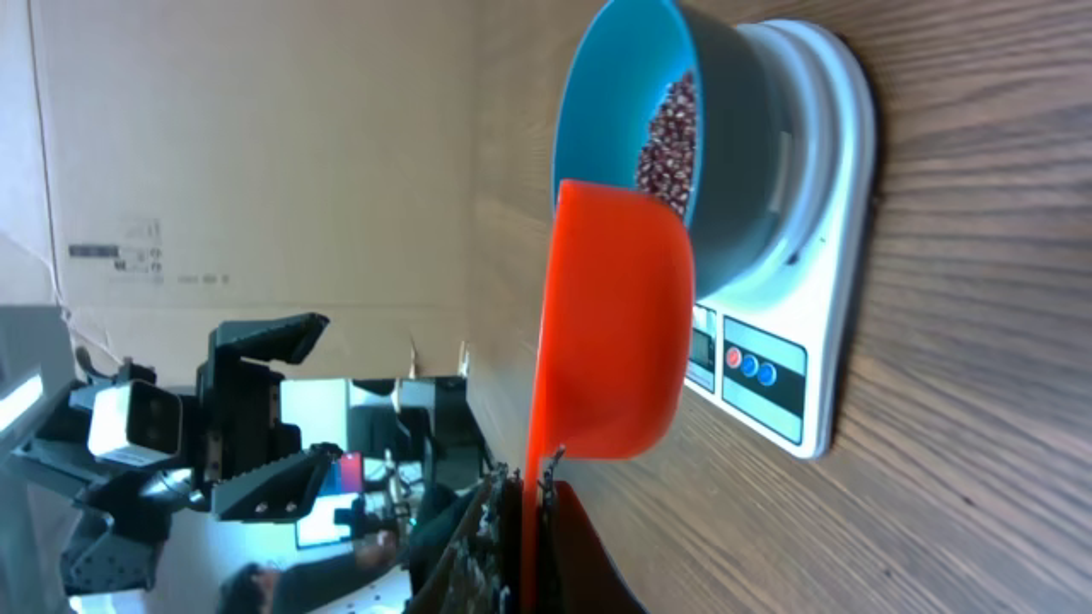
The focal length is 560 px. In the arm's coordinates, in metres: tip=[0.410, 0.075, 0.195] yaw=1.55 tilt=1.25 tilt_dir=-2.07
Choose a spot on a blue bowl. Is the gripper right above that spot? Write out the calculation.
Blue bowl: pixel (650, 41)
Where the gripper would land: right of the picture
Gap right in the picture ≈ -0.174 m
Gap up in the picture ≈ 0.186 m
Picture right, in the arm's axes = (cos(yaw), sin(yaw)) = (cos(1.55), sin(1.55)) = (0.021, 1.000)
Picture up, in the arm's axes = (-sin(yaw), cos(yaw)) = (-1.000, 0.021)
Move = gap right × picture right + gap up × picture up = -0.174 × (0.021, 1.000) + 0.186 × (-1.000, 0.021) = (-0.190, -0.170) m
Target = tip + move = (0.410, 0.075) + (-0.190, -0.170) = (0.220, -0.095) m
Distance to move = √((-0.190)² + (-0.170)²) = 0.255 m
Lined up (within 0.02 m)? 0.255 ≥ 0.02, so no
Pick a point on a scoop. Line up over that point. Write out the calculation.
Scoop: pixel (620, 272)
Where the gripper would land: right of the picture
Gap right in the picture ≈ -0.002 m
Gap up in the picture ≈ 0.041 m
Picture right, in the arm's axes = (cos(yaw), sin(yaw)) = (cos(1.55), sin(1.55)) = (0.021, 1.000)
Picture up, in the arm's axes = (-sin(yaw), cos(yaw)) = (-1.000, 0.021)
Move = gap right × picture right + gap up × picture up = -0.002 × (0.021, 1.000) + 0.041 × (-1.000, 0.021) = (-0.041, -0.001) m
Target = tip + move = (0.410, 0.075) + (-0.041, -0.001) = (0.369, 0.074) m
Distance to move = √((-0.041)² + (-0.001)²) = 0.041 m
Lined up before moving (within 0.02 m)? 0.041 ≥ 0.02, so no
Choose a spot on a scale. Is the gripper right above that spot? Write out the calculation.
Scale: pixel (772, 323)
Where the gripper would land: right of the picture
Gap right in the picture ≈ -0.141 m
Gap up in the picture ≈ 0.030 m
Picture right, in the arm's axes = (cos(yaw), sin(yaw)) = (cos(1.55), sin(1.55)) = (0.021, 1.000)
Picture up, in the arm's axes = (-sin(yaw), cos(yaw)) = (-1.000, 0.021)
Move = gap right × picture right + gap up × picture up = -0.141 × (0.021, 1.000) + 0.030 × (-1.000, 0.021) = (-0.033, -0.140) m
Target = tip + move = (0.410, 0.075) + (-0.033, -0.140) = (0.377, -0.065) m
Distance to move = √((-0.033)² + (-0.140)²) = 0.144 m
Lined up (within 0.02 m)? 0.144 ≥ 0.02, so no
